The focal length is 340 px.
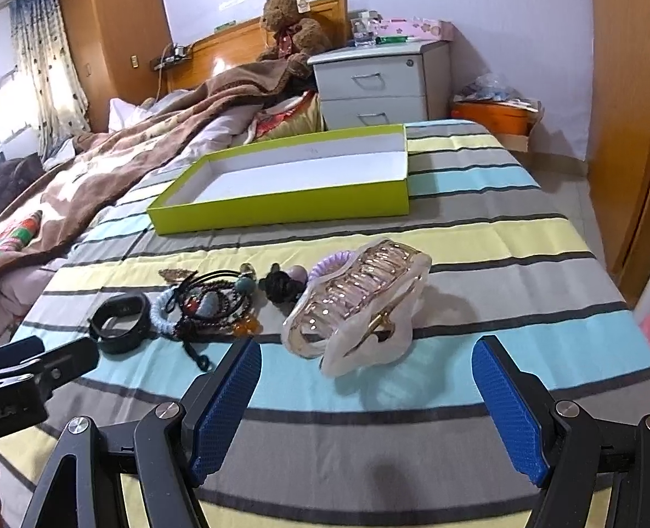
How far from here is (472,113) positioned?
1070 mm

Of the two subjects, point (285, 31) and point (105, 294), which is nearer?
point (105, 294)

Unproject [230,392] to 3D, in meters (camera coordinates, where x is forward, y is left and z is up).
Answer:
(0.089, 0.028, -0.036)

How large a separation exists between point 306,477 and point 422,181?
0.277 metres

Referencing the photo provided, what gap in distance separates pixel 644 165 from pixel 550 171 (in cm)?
86.8

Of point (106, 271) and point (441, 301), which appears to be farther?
point (106, 271)

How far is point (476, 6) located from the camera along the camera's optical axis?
95.8cm

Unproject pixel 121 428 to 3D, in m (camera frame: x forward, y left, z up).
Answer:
(0.070, 0.056, -0.044)

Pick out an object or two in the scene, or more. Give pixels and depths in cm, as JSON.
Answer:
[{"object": "black wristband", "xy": [120, 316], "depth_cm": 25.4}, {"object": "empty lime-green box", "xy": [279, 209], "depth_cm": 29.7}]

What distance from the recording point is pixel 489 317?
0.581 ft

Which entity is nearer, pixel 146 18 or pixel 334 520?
pixel 334 520

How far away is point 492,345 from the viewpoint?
0.097 metres

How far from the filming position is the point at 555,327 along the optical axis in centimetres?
15.7

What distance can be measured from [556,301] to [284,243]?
0.211 m

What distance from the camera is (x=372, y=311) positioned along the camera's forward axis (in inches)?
5.90

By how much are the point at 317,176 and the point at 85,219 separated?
0.586 metres

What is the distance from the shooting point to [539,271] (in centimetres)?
19.2

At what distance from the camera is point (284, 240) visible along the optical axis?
0.940 feet
